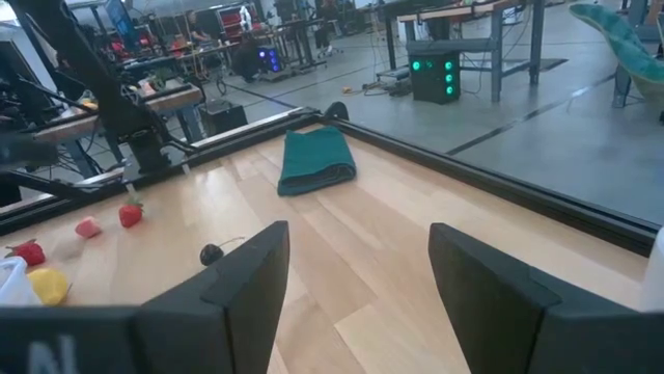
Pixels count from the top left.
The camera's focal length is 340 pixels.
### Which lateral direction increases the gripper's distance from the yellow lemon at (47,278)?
right

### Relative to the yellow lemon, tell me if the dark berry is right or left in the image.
right

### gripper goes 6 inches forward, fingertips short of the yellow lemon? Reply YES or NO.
YES

